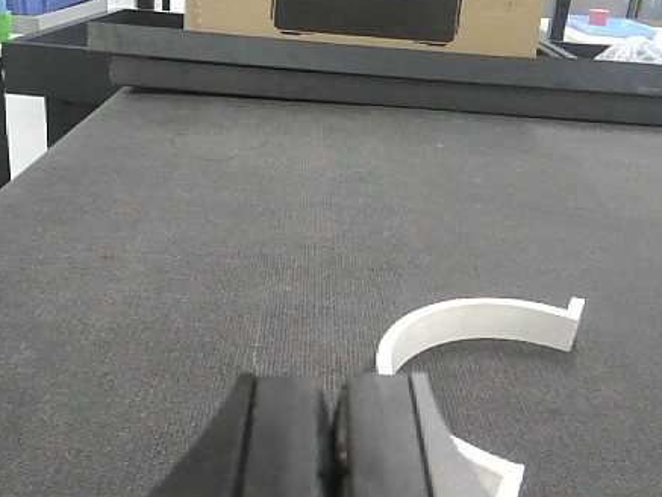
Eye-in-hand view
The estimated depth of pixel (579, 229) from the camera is 62.2 cm.
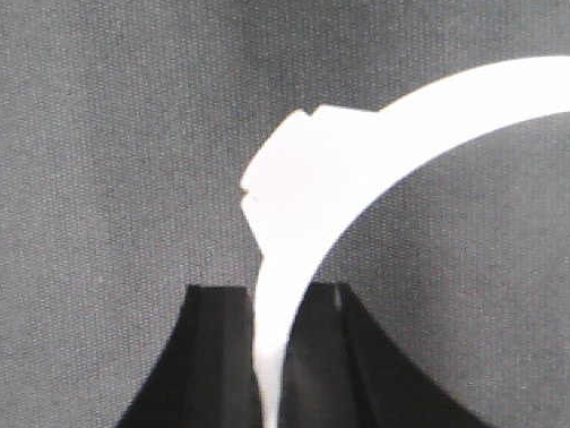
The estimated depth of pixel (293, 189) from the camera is 10.3 cm.
